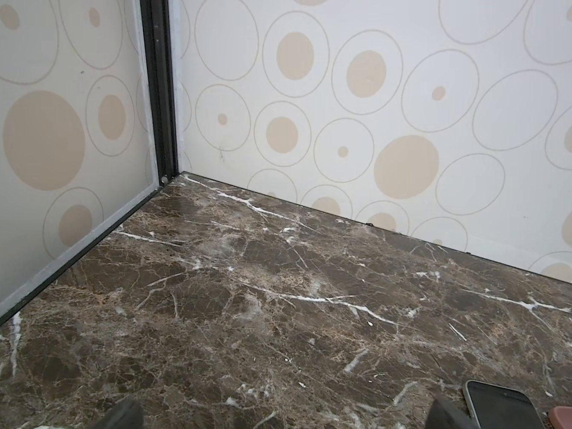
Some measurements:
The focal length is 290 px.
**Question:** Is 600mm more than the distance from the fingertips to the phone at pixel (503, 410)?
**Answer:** yep

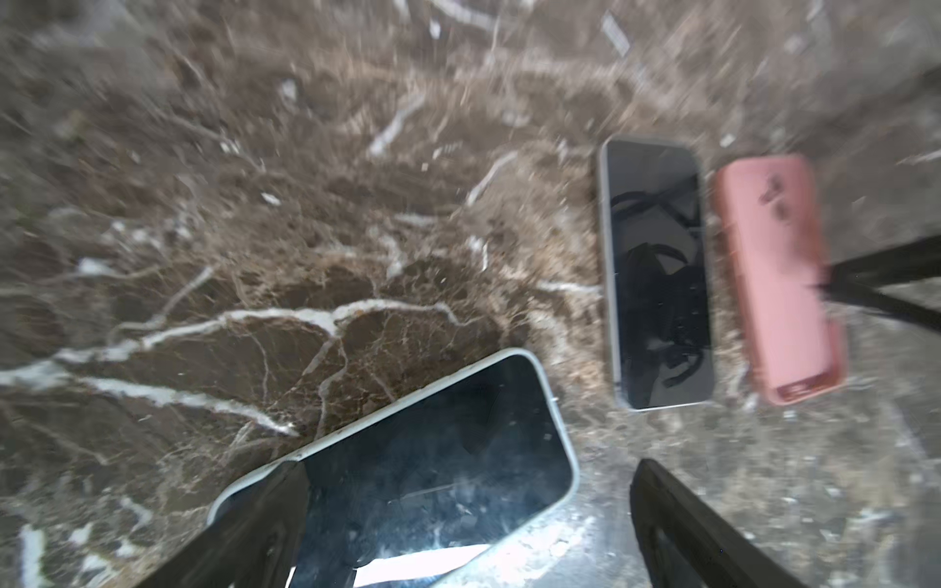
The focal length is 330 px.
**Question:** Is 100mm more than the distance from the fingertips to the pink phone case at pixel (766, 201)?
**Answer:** nope

